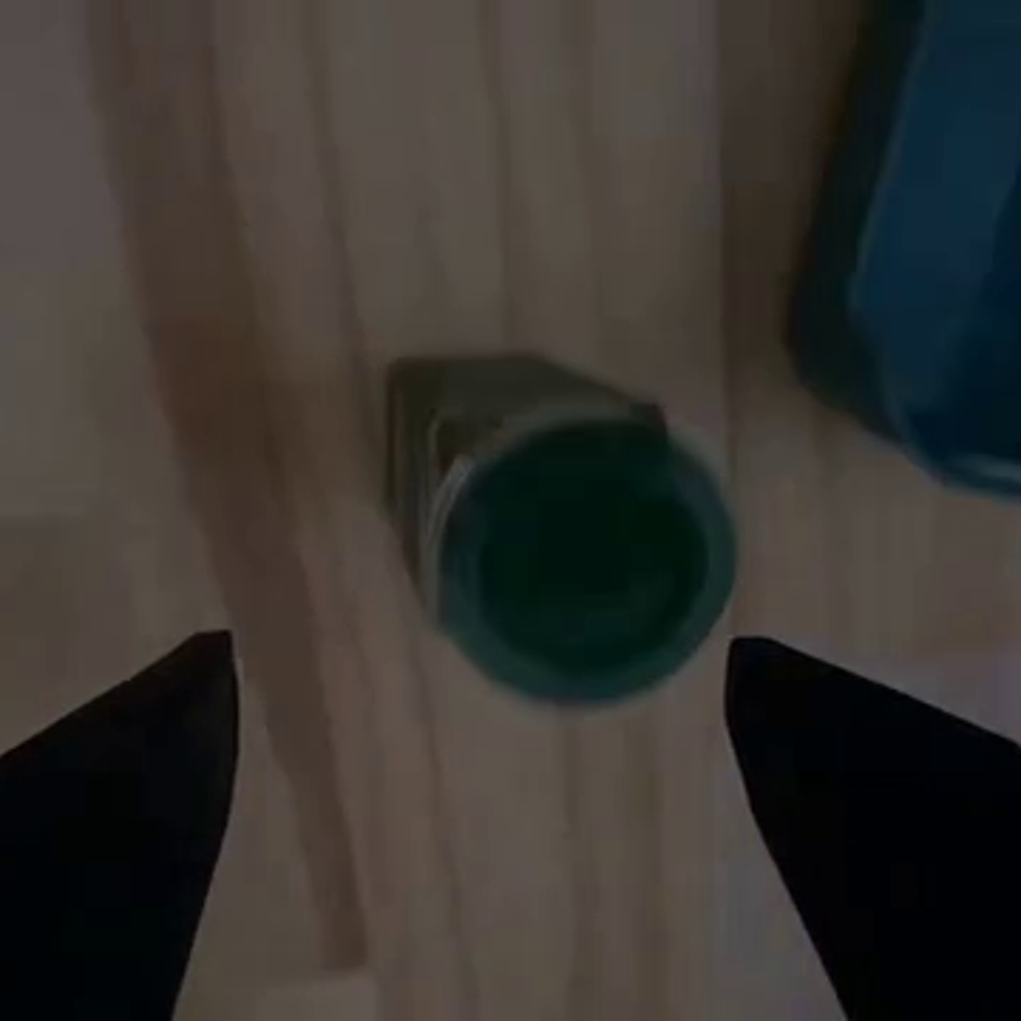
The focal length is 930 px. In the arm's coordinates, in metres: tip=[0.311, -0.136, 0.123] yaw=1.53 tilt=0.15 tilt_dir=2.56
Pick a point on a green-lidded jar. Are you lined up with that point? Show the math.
Green-lidded jar: pixel (557, 509)
Spot straight below the gripper: (473, 611)
Error right in the picture ~ 0.011 m
Error up in the picture ~ 0.014 m
Picture right, in the arm's axes = (cos(yaw), sin(yaw)) = (cos(1.53), sin(1.53)) = (0.041, 0.999)
Picture up, in the arm's axes = (-sin(yaw), cos(yaw)) = (-0.999, 0.041)
Move = error right * picture right + error up * picture up = 0.011 * (0.041, 0.999) + 0.014 * (-0.999, 0.041) = (-0.014, 0.012) m
Goal = tip + move = (0.311, -0.136) + (-0.014, 0.012) = (0.297, -0.124) m
Distance to move = sqrt((-0.014)**2 + 0.012**2) = 0.018 m
Lined up (within 0.02 m)? 0.018 < 0.02, so yes
